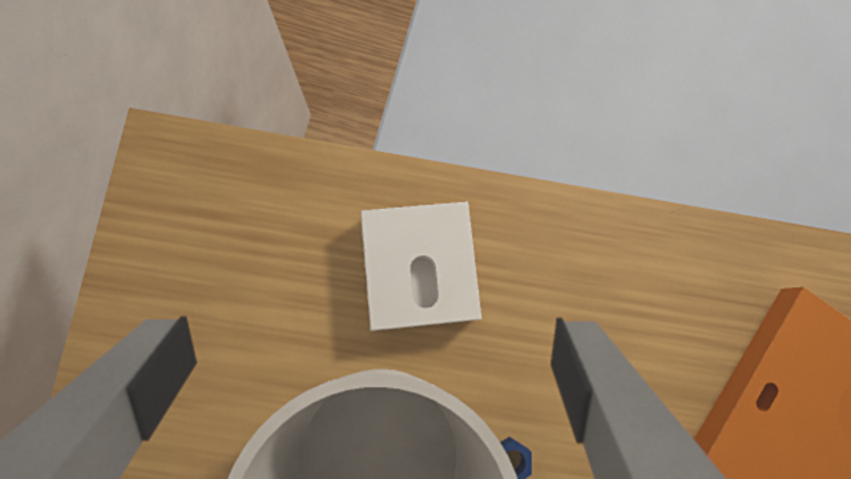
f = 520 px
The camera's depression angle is 80°.
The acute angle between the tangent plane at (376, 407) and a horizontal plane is 0°.
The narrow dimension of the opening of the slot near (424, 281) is 0.5 in.
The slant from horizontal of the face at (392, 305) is 0°.
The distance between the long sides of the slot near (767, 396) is 0.3 in.
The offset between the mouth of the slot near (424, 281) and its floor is 0.4 in.
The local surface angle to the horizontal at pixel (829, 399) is 0°.
